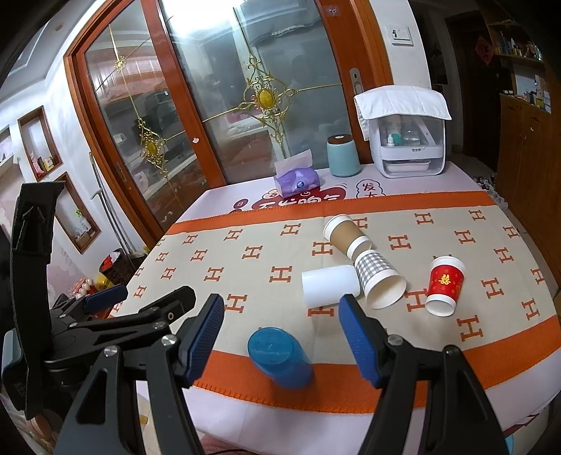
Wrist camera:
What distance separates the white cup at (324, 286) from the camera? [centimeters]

32.6 centimeters

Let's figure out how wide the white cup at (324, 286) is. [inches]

2.3 inches

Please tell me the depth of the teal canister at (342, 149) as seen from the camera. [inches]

25.0 inches

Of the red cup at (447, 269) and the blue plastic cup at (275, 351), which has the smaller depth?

the blue plastic cup

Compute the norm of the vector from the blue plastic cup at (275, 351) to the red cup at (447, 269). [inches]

10.9 inches

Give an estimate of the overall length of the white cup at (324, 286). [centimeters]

8.9 centimeters

